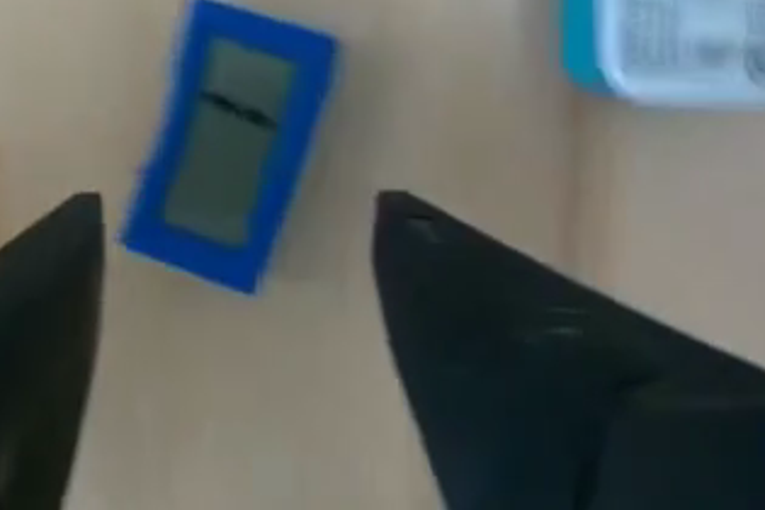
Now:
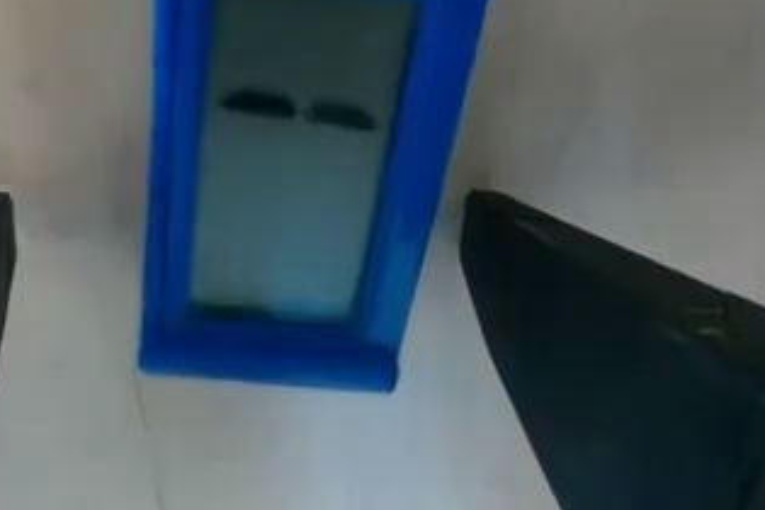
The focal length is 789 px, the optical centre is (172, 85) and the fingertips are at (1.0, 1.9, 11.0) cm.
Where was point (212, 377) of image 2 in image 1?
[163, 262]
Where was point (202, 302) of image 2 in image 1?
[168, 222]
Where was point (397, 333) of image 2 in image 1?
[262, 260]
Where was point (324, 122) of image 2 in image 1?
[248, 120]
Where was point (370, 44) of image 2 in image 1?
[274, 82]
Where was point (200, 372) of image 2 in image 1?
[157, 259]
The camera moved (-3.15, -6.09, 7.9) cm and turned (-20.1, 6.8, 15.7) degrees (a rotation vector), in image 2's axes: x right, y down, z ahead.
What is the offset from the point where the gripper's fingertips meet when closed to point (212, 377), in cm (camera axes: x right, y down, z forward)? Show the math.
In image 1: (163, 262)
Lens distortion: small
Without the rotation = (163, 262) rotated by (20.1, -6.8, -15.7) degrees = (80, -6)
Parallax in y = -6 - 377 = -383 px
Pixels from centre = -6 - 85 = -91 px
Depth = (focal length × move down - pixels from centre × move ahead) / parallax = (789 × (-6.09) - (-91) × 7.9) / (-383) = (-4805.01 - (-718.9)) / (-383) = -4086.11 / (-383) = 10.7 cm
Right of the camera = (x - centre x) × depth / focal length = (212 - 172) × 10.7 / 789 = 0.5 cm
Down from the camera = (y - centre y) × depth / focal length = (377 - 85) × 10.7 / 789 = 4.0 cm
From the fingertips = (right, down, depth) - fingertips = (0.5, 4.0, 10.7) - (1.0, 1.9, 11.0) = (-0.5, 2.1, -0.3) cm
Is that point where the fingertips would close? no
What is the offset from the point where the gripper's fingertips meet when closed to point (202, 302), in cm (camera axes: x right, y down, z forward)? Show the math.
In image 1: (168, 222)
Lens distortion: small
Without the rotation = (168, 222) rotated by (20.1, -6.8, -15.7) degrees = (73, -45)
Parallax in y = -45 - 302 = -347 px
Pixels from centre = -45 - 85 = -130 px
Depth = (focal length × move down - pixels from centre × move ahead) / parallax = (789 × (-6.09) - (-130) × 7.9) / (-347) = (-4805.01 - (-1027)) / (-347) = -3778.01 / (-347) = 10.9 cm
Right of the camera = (x - centre x) × depth / focal length = (202 - 172) × 10.9 / 789 = 0.4 cm
Down from the camera = (y - centre y) × depth / focal length = (302 - 85) × 10.9 / 789 = 3.0 cm
From the fingertips = (right, down, depth) - fingertips = (0.4, 3.0, 10.9) - (1.0, 1.9, 11.0) = (-0.6, 1.1, -0.1) cm
Is that point where the fingertips would close? maybe
